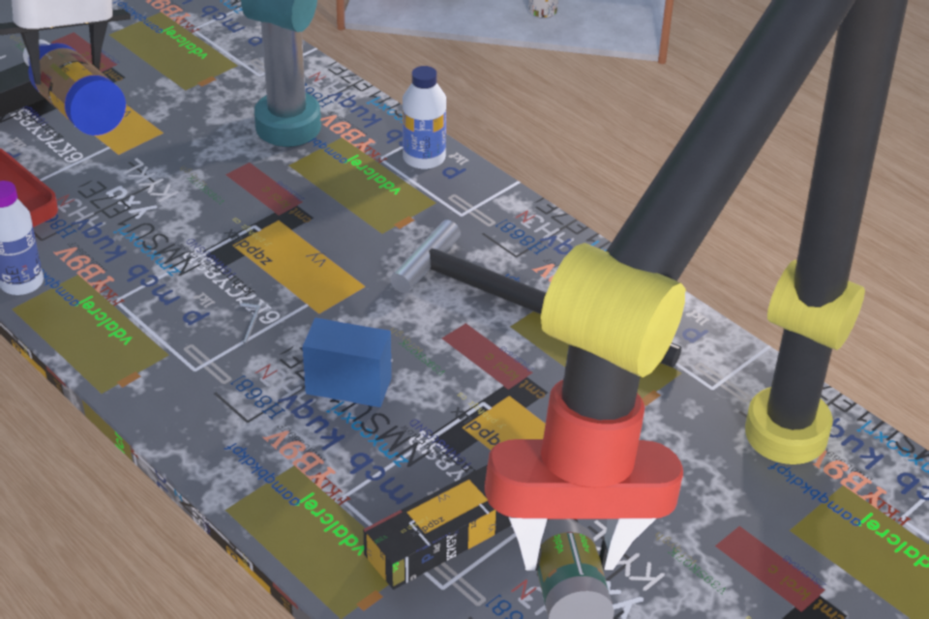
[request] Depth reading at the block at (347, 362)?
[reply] About 162 cm from the camera.
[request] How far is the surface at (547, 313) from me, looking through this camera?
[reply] Roughly 101 cm.
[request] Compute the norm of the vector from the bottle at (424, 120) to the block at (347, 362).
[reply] Just about 40 cm.
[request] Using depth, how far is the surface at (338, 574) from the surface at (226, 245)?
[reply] The distance is about 50 cm.
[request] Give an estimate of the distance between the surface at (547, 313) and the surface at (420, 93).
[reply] ~92 cm
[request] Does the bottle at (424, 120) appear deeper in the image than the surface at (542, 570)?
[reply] Yes.
